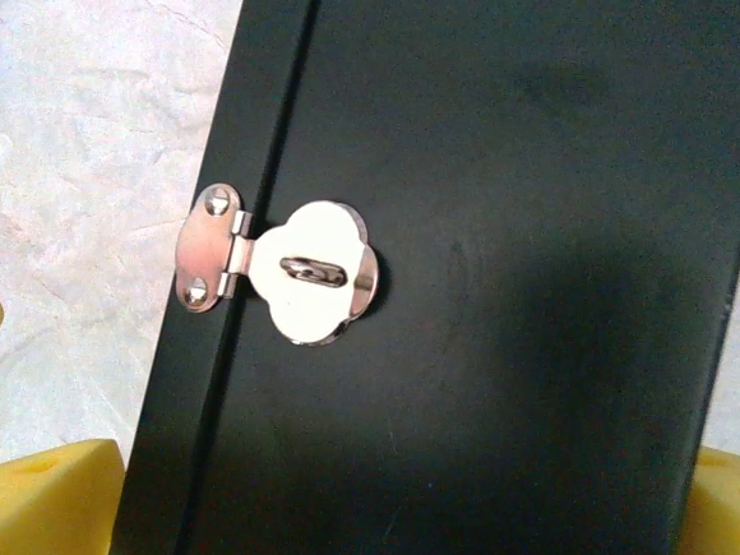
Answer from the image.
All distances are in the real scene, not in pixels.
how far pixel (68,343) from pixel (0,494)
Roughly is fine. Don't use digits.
three hundred twenty-one millimetres
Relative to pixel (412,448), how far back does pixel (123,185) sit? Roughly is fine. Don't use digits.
two hundred sixty-nine millimetres
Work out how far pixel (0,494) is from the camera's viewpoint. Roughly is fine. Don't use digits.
seventy millimetres
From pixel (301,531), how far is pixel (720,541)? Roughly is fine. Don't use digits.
fifty-nine millimetres
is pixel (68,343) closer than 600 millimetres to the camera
yes
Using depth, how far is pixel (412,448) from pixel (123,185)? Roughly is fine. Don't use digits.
three hundred thirty-five millimetres
